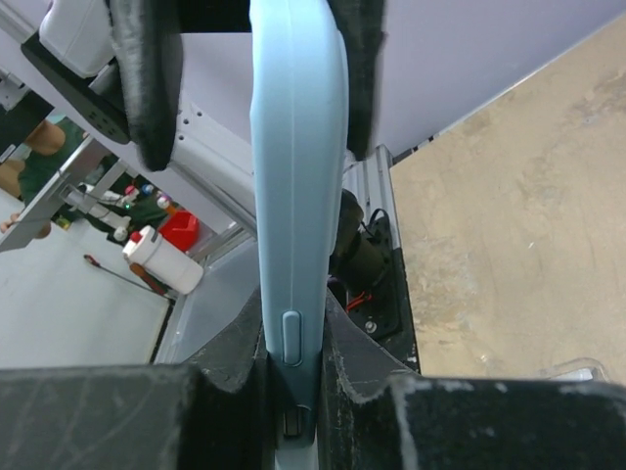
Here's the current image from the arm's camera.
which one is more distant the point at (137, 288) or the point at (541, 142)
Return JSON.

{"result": "point at (137, 288)"}

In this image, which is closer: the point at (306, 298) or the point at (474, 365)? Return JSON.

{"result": "point at (306, 298)"}

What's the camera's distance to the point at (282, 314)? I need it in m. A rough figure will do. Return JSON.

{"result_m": 0.08}

